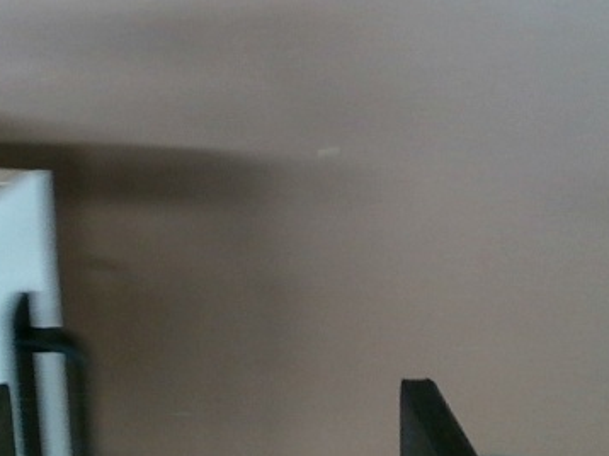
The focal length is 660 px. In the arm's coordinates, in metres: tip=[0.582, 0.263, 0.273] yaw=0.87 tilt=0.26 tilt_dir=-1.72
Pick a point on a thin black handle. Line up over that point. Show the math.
Thin black handle: at (33, 341)
Going straight down, the gripper lands at: (324, 138)
Error right in the picture ≈ -0.131 m
Error up in the picture ≈ -0.078 m
Picture right, in the arm's axes = (cos(yaw), sin(yaw)) = (cos(0.87), sin(0.87)) = (0.645, 0.764)
Picture up, in the arm's axes = (-sin(yaw), cos(yaw)) = (-0.764, 0.645)
Move = error right * picture right + error up * picture up = -0.131 * (0.645, 0.764) + (-0.078) * (-0.764, 0.645) = (-0.025, -0.150) m
New position = tip + move = (0.582, 0.263) + (-0.025, -0.150) = (0.557, 0.113) m
Length of the move = sqrt((-0.025)^2 + (-0.150)^2) = 0.152 m
Already lined up (within 0.02 m)? 0.152 >= 0.02, so no
